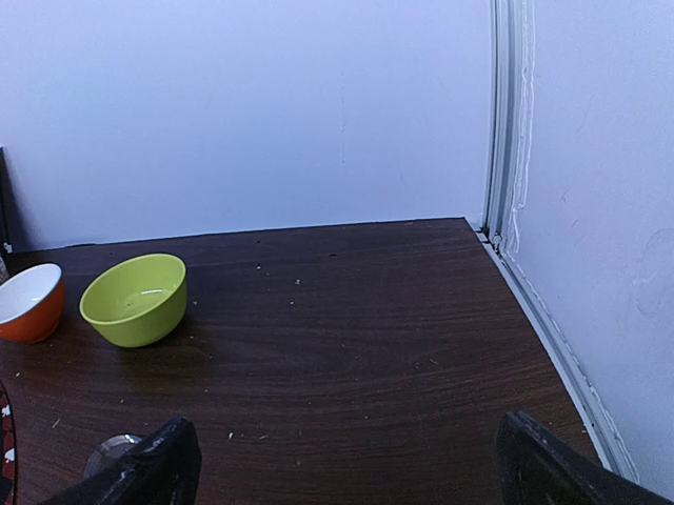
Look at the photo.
Please tell me the depth of point <502, 293> as seen from the camera. I need it in meters. Digits only.
Answer: 0.332
Please tell me the depth of point <555, 293> as seen from the camera. I need it in meters. Digits only.
Answer: 0.343
Please tell me the depth of point <212, 412> as seen from the camera. I need it in meters. Digits only.
Answer: 0.234
Please tell me the depth of point <595, 417> as seen from the camera. I need it in meters. Digits only.
Answer: 0.201
Please tell me the depth of point <115, 187> as seen from the camera. I need it in meters. Digits only.
Answer: 0.468
Please tell me the depth of point <498, 417> as seen from the camera. I need it in meters. Digits only.
Answer: 0.213
How far is point <314, 194> from me, looking through this camera? I need it in meters. Digits only.
Answer: 0.474
Between point <595, 417> and point <314, 194>, what's the distance? I need it in meters. Digits only.
Answer: 0.407
